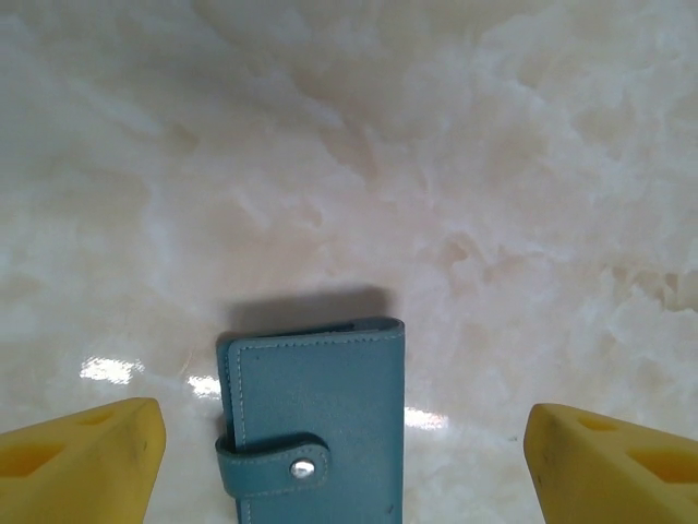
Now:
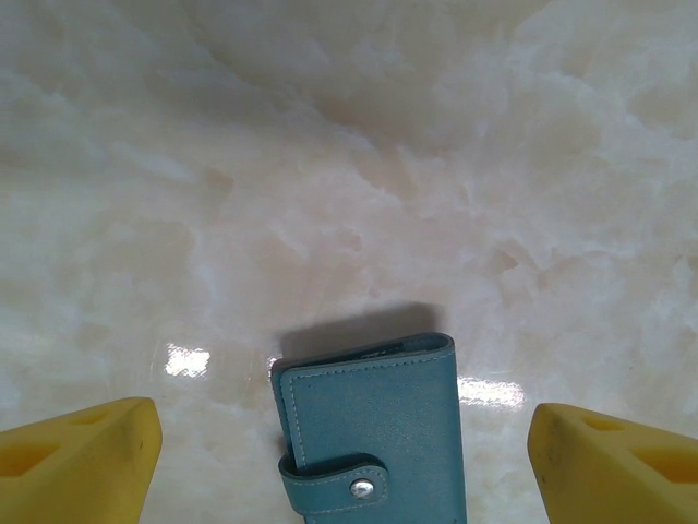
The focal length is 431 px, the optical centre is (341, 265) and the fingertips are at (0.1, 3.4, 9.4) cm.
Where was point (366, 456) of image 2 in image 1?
[309, 435]
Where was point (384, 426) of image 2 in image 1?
[330, 405]
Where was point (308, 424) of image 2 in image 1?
[252, 398]
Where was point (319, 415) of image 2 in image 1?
[264, 390]
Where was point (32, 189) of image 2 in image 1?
out of view
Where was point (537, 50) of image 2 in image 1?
[499, 58]
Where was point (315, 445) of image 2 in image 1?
[257, 423]
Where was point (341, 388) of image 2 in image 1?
[290, 362]
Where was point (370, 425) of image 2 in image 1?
[315, 403]
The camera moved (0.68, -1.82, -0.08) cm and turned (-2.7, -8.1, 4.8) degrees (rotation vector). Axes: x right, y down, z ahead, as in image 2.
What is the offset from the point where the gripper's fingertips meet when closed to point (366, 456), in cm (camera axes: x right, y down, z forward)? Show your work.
Match in image 1: (309, 435)
Lens distortion: small
Corrected for the turn = (309, 435) rotated by (2.7, 8.1, -4.8) degrees = (383, 412)
Disparity in y = 412 − 456 = -44 px
Pixels from centre = 412 − 265 = 147 px
Depth = (focal length × move down − pixels from centre × move ahead) / disparity = (431 × (-1.82) − 147 × (-0.08)) / (-44) = (-784.42 − (-11.76)) / (-44) = -772.66 / (-44) = 17.6 cm
Right of the camera = (x − centre x) × depth / focal length = (366 − 341) × 17.6 / 431 = 1.0 cm
Down from the camera = (y − centre y) × depth / focal length = (456 − 265) × 17.6 / 431 = 7.8 cm
Offset = (right, down, depth) − fingertips = (1.0, 7.8, 17.6) − (0.1, 3.4, 9.4) = (0.9, 4.4, 8.2) cm
Between the fingers? no
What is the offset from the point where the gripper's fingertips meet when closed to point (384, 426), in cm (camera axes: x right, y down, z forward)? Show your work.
Match in image 1: (330, 405)
Lens distortion: small
Corrected for the turn = (330, 405) rotated by (2.7, 8.1, -4.8) degrees = (402, 382)
Disparity in y = 382 − 426 = -44 px
Pixels from centre = 382 − 265 = 117 px
Depth = (focal length × move down − pixels from centre × move ahead) / disparity = (431 × (-1.82) − 117 × (-0.08)) / (-44) = (-784.42 − (-9.36)) / (-44) = -775.06 / (-44) = 17.6 cm
Right of the camera = (x − centre x) × depth / focal length = (384 − 341) × 17.6 / 431 = 1.8 cm
Down from the camera = (y − centre y) × depth / focal length = (426 − 265) × 17.6 / 431 = 6.6 cm
Offset = (right, down, depth) − fingertips = (1.8, 6.6, 17.6) − (0.1, 3.4, 9.4) = (1.7, 3.2, 8.2) cm
Between the fingers? no
